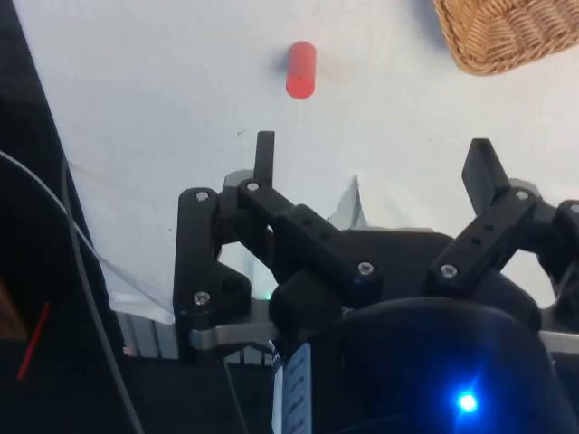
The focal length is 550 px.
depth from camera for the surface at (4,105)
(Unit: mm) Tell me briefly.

The surface at (4,105) appears at a camera distance of 1298 millimetres.

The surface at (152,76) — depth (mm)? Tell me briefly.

In this image, the depth of the surface at (152,76) is roughly 605 millimetres.

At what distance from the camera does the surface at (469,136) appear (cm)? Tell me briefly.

In camera coordinates, the surface at (469,136) has a depth of 66.0 centimetres.

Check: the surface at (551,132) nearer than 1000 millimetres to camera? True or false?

True.

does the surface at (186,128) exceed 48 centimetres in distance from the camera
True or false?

True.

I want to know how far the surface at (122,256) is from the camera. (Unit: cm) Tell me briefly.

The z-distance from the camera to the surface at (122,256) is 85.0 centimetres.

